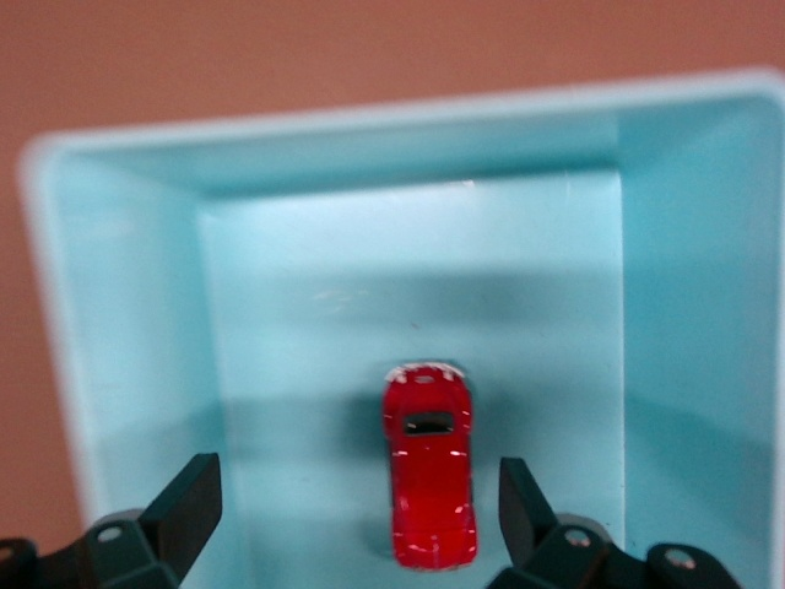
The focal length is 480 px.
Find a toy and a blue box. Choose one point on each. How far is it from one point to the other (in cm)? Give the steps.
Toy: pixel (426, 398), depth ~ 23.2 cm
Blue box: pixel (573, 244), depth ~ 24.3 cm
Gap in the image plane ~ 10.8 cm
Depth gap = 24.3 - 23.2 = 1.1 cm
Total distance = sqrt(gap in the image plane**2 + depth gap**2) = sqrt(10.8**2 + 1.1**2) = 10.9 cm
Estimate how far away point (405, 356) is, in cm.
25.4
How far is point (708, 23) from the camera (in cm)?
23.0
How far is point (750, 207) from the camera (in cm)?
15.8
